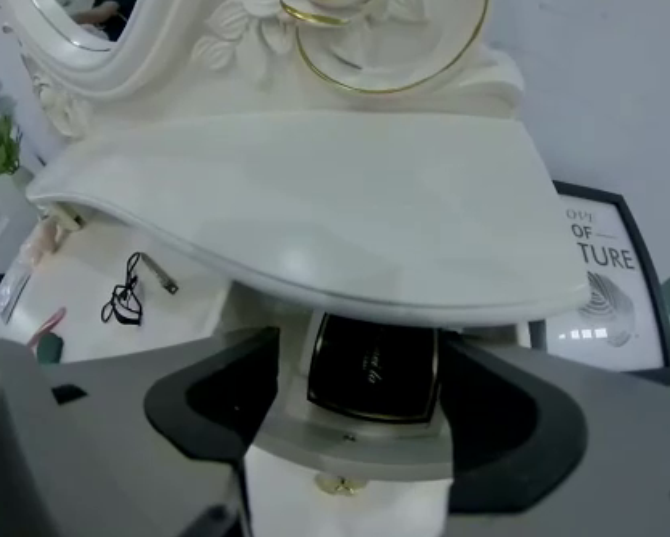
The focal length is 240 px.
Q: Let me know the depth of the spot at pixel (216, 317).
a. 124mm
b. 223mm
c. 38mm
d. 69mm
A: a. 124mm
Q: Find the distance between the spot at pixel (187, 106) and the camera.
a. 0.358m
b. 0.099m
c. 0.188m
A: c. 0.188m
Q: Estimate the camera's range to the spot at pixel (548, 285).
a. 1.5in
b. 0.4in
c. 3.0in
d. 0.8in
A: c. 3.0in
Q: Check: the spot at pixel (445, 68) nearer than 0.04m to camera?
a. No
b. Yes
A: a. No
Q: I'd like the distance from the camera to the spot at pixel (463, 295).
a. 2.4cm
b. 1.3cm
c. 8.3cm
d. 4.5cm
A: c. 8.3cm
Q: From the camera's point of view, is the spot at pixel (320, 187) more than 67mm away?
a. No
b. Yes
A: b. Yes
